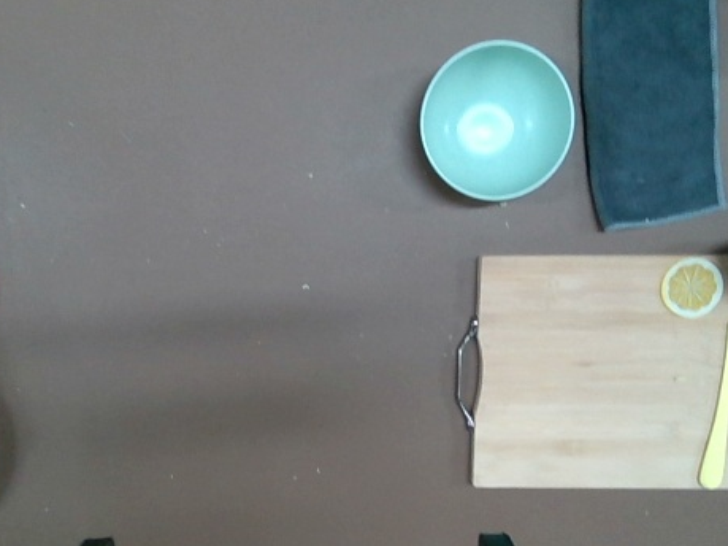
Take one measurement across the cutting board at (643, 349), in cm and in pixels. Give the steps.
True size ≈ 23.7 cm
Edges: (642, 487), (645, 255)
Size in pixels = √((645 − 642)² + (487 − 255)²) = 232 px
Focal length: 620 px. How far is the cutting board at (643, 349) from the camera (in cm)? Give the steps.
Depth = focal length × true size ÷ size in pixels = 620 × 23.7 ÷ 232 = 63.3 cm
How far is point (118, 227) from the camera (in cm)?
60.4
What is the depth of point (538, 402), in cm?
61.6
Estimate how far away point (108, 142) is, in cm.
59.0
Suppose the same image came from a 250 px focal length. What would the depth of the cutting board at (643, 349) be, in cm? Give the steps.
Depth = focal length × true size ÷ size in pixels = 250 × 23.7 ÷ 232 = 25.5 cm
